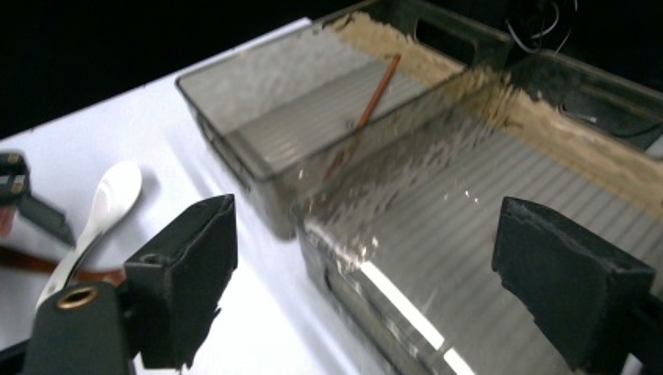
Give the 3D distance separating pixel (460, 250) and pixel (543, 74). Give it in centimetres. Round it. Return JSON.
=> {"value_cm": 17}
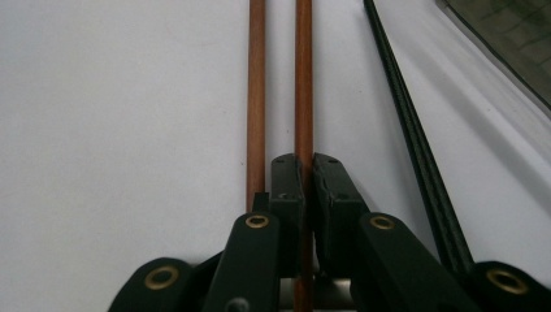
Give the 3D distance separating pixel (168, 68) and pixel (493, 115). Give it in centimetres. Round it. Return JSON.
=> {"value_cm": 14}
